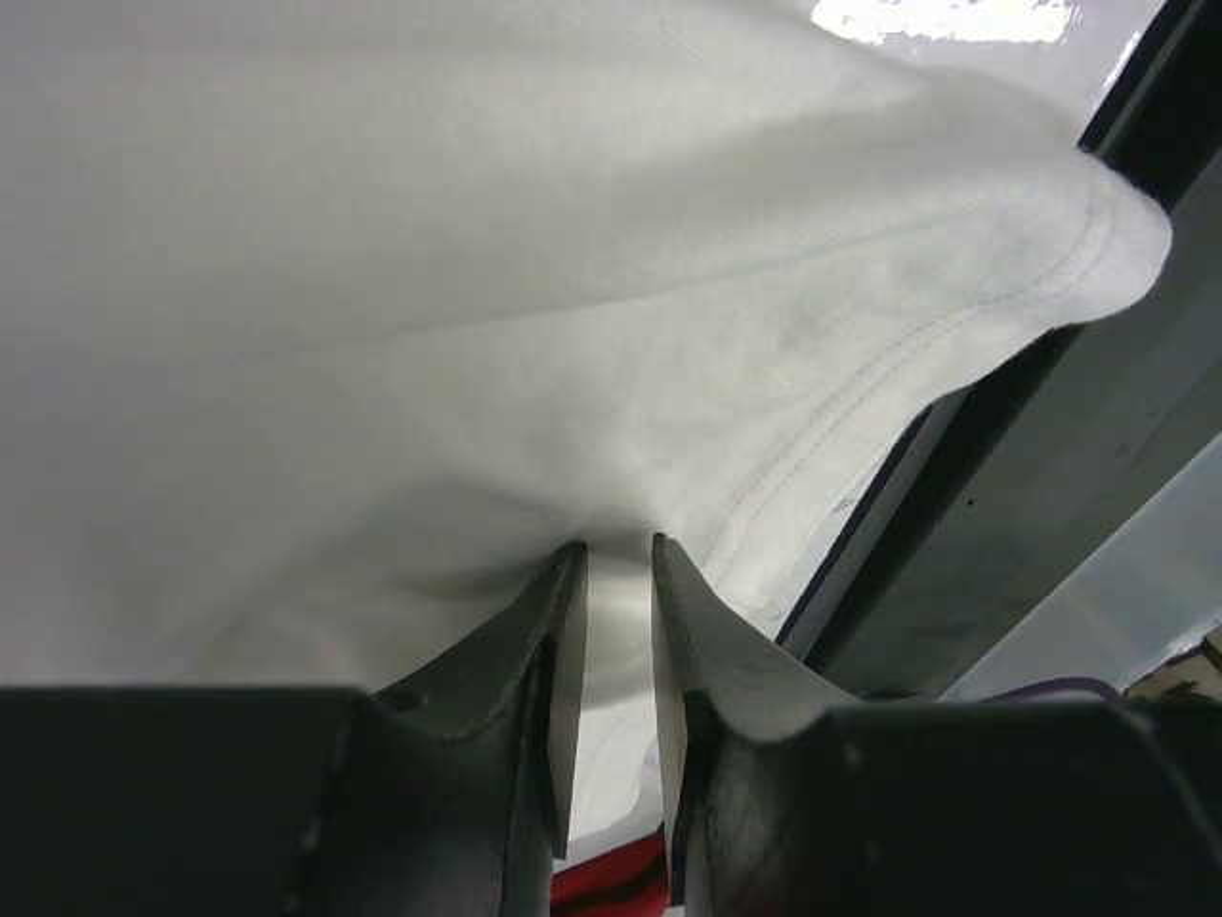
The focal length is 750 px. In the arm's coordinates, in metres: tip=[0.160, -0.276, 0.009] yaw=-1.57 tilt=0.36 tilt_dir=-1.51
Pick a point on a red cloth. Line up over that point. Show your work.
Red cloth: at (621, 883)
Spot straight below the gripper: (613, 555)
Gap right in the picture ≈ 0.001 m
Gap up in the picture ≈ -0.306 m
Picture right, in the arm's axes = (cos(yaw), sin(yaw)) = (cos(-1.57), sin(-1.57)) = (0.001, -1.000)
Picture up, in the arm's axes = (-sin(yaw), cos(yaw)) = (1.000, 0.001)
Move = gap right × picture right + gap up × picture up = 0.001 × (0.001, -1.000) + (-0.306) × (1.000, 0.001) = (-0.306, -0.001) m
Goal = tip + move = (0.160, -0.276) + (-0.306, -0.001) = (-0.146, -0.277) m
Length of the move = √((-0.306)² + (-0.001)²) = 0.306 m
Lined up to begin with (within 0.02 m)? 0.306 ≥ 0.02, so no
